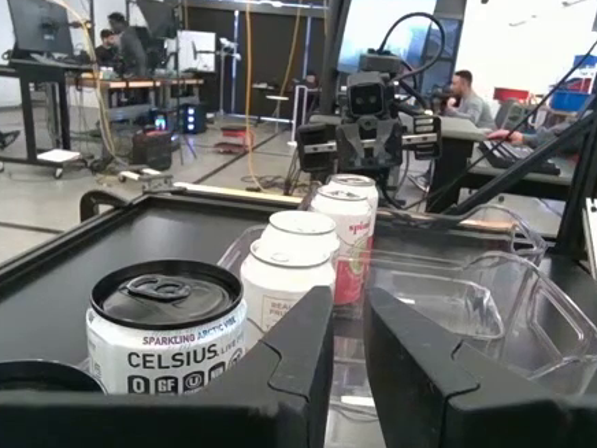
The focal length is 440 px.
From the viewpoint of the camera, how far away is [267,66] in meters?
4.213

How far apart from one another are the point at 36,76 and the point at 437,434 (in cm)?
433.2

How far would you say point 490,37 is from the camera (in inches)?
138.74

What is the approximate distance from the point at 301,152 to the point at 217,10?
4135 millimetres

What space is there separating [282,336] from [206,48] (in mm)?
4567

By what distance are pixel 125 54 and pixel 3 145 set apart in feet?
6.597

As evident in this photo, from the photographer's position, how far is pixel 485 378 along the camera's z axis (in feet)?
0.196

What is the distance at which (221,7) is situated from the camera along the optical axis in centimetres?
415.9

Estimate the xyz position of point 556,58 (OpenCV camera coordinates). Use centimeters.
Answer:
(205.3, -131.8, 343.5)

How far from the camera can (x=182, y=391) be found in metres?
0.153

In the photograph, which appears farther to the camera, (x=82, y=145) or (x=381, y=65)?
(x=82, y=145)

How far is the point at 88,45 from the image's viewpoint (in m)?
3.855

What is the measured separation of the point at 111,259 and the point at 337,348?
0.339 m

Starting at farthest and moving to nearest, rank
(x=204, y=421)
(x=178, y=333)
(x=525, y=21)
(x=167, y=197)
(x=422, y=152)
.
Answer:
(x=525, y=21) → (x=167, y=197) → (x=422, y=152) → (x=178, y=333) → (x=204, y=421)

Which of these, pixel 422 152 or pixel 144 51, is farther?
pixel 144 51

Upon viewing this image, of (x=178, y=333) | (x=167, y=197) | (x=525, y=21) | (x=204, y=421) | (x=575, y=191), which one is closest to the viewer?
(x=204, y=421)

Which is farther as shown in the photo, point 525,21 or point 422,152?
point 525,21

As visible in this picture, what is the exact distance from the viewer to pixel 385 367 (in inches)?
3.48

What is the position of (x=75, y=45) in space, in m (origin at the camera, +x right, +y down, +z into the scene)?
(-1.921, -1.539, 3.889)

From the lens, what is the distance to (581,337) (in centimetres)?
28.6

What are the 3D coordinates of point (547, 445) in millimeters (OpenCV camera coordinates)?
(23, 21, 40)

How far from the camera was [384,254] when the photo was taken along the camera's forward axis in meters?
0.673

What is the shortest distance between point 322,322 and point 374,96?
51.1 centimetres
